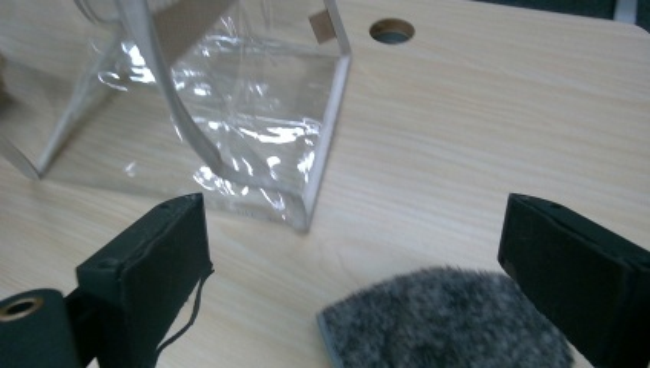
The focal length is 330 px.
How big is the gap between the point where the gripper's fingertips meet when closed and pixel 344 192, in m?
0.145

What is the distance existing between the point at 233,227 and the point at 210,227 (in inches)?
0.69

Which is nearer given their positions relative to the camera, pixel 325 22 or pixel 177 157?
pixel 177 157

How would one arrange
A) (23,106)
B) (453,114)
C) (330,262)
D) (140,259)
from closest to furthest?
(140,259) → (330,262) → (453,114) → (23,106)

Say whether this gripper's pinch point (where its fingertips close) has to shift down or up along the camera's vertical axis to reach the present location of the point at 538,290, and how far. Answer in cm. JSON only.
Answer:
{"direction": "down", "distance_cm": 1.9}

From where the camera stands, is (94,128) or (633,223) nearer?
(633,223)

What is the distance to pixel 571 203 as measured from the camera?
240 millimetres

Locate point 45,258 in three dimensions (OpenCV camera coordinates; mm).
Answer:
(-206, 55, 244)

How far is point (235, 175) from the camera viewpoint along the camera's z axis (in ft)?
0.895

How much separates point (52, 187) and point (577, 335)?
35.3 centimetres

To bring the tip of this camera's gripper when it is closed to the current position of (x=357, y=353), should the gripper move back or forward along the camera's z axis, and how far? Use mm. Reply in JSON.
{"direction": "forward", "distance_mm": 74}

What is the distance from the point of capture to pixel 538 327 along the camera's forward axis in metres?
0.162

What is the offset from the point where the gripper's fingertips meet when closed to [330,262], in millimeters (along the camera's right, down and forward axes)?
(-5, 48, 115)

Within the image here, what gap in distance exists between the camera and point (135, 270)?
62 millimetres

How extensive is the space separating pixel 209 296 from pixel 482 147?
0.236 m

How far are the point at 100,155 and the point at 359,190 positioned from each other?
23.2 cm

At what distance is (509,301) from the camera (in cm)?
16.7

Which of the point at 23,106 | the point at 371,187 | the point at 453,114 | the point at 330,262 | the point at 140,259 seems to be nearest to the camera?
the point at 140,259

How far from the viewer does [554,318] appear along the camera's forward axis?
2.92 inches

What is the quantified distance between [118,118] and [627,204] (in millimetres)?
431

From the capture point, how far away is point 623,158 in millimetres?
258

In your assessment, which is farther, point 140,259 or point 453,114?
point 453,114

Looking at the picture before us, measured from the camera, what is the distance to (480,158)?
26.7 centimetres

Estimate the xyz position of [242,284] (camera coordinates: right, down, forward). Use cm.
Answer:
(-5.5, 6.8, 22.3)

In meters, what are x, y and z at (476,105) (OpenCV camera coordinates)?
(0.136, -0.071, 0.299)

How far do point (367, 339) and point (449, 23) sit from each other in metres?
0.341

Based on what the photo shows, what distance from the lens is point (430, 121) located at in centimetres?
29.2
